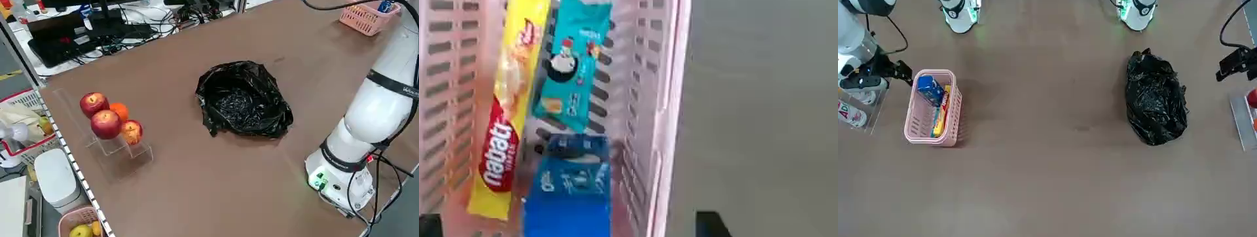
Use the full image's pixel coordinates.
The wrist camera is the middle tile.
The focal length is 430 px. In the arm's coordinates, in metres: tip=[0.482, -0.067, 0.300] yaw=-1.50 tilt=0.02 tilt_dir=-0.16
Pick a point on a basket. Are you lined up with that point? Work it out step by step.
Basket: at (419, 51)
Spot straight below the gripper: (587, 95)
Error right in the image ≈ -0.118 m
Error up in the image ≈ 0.049 m
Image right, in the arm's axes = (cos(yaw), sin(yaw)) = (cos(-1.50), sin(-1.50)) = (0.071, -0.997)
Image up, in the arm's axes = (-sin(yaw), cos(yaw)) = (0.997, 0.071)
Move = error right * image right + error up * image up = -0.118 * (0.071, -0.997) + 0.049 * (0.997, 0.071) = (0.040, 0.121) m
Goal = tip + move = (0.482, -0.067) + (0.040, 0.121) = (0.522, 0.054) m
Distance to move = sqrt(0.040^2 + 0.121^2) = 0.127 m
Lined up (within 0.02 m)? 0.127 >= 0.02, so no
